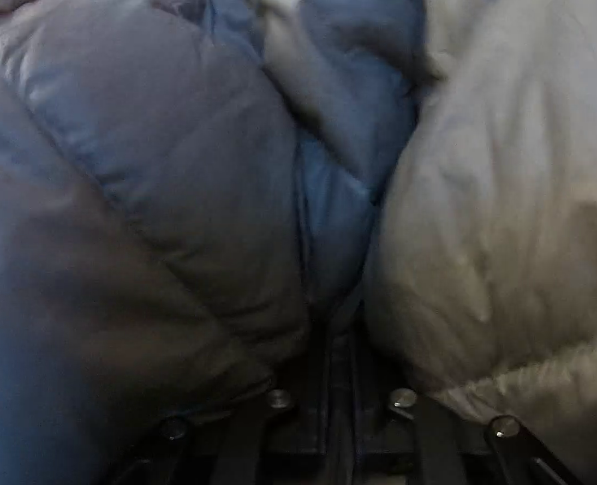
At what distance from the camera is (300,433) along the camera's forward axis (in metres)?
0.068

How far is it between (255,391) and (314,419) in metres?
0.018

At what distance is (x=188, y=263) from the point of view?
6.8 centimetres

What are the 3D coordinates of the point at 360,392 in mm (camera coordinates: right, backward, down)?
(15, -77, 38)

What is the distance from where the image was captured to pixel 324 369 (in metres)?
0.087

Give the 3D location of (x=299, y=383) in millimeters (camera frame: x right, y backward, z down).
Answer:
(0, -83, 37)

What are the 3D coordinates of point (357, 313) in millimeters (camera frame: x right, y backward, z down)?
(19, -107, 23)

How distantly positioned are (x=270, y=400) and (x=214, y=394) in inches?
0.54

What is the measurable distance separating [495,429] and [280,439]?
0.049 meters

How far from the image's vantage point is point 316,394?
0.259ft

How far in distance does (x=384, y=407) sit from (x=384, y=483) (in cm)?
2.0

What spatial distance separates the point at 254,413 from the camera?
0.229 feet

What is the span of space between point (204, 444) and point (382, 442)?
39 mm

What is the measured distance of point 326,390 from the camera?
0.080 m

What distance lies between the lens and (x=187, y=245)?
0.068 meters

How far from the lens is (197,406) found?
0.232 ft

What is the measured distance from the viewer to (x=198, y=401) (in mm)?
71

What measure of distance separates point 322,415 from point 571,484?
6.2 cm
